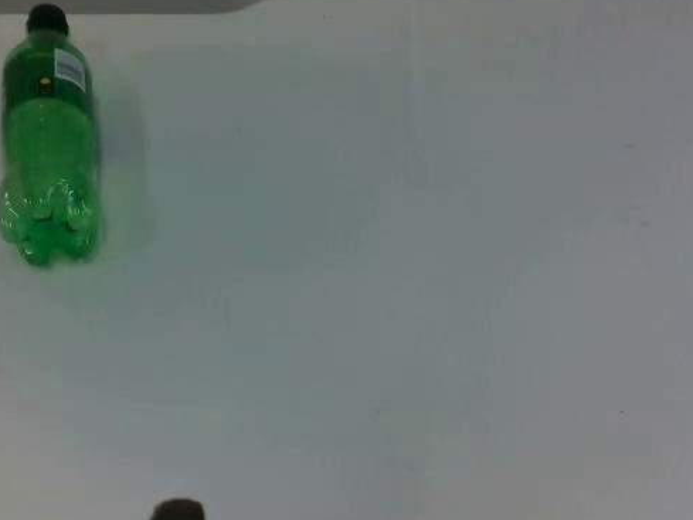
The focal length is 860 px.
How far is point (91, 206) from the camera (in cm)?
53.3
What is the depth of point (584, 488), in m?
0.435
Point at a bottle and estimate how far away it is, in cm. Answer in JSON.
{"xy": [50, 211], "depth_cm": 51.4}
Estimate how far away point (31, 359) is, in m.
0.500
